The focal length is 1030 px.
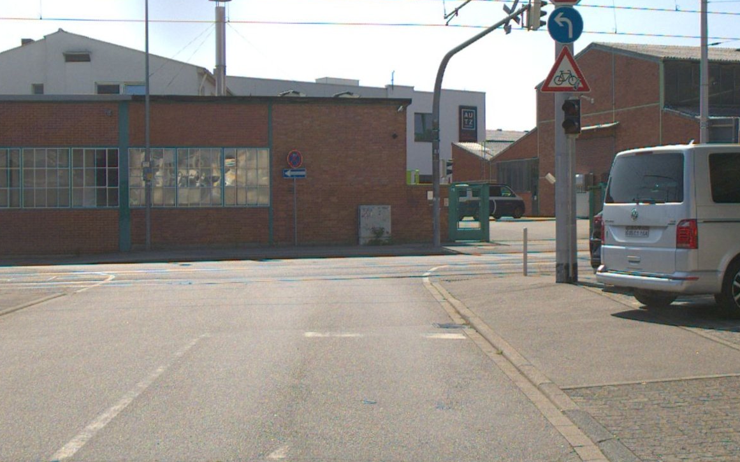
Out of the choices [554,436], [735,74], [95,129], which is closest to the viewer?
[554,436]

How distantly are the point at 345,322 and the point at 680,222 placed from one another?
4.36 meters

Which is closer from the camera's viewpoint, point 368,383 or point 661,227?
point 368,383

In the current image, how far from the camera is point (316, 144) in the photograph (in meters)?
36.8

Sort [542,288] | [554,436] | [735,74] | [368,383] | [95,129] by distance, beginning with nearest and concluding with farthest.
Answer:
[554,436]
[368,383]
[542,288]
[95,129]
[735,74]

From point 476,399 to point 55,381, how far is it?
3665 mm

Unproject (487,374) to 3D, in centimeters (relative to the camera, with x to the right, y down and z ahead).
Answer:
(105, 122, 920)

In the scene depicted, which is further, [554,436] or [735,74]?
[735,74]

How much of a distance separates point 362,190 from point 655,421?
100.0 feet

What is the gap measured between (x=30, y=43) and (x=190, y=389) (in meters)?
50.4

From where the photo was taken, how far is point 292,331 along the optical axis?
40.5 feet

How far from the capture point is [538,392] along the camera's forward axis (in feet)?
27.4

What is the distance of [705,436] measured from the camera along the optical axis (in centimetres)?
658

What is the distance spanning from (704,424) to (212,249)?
2942 cm

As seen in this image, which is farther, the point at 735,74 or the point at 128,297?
the point at 735,74

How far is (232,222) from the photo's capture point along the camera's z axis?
3626 centimetres

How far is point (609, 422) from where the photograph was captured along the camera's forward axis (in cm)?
709

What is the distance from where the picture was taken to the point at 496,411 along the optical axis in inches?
300

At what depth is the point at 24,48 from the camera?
168ft

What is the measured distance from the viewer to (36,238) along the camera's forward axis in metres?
35.1

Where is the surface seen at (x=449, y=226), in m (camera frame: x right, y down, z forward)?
(2.92, -0.17, 38.11)

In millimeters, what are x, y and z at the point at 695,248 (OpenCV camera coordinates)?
(3628, 191, 11500)

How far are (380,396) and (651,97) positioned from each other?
43690 millimetres
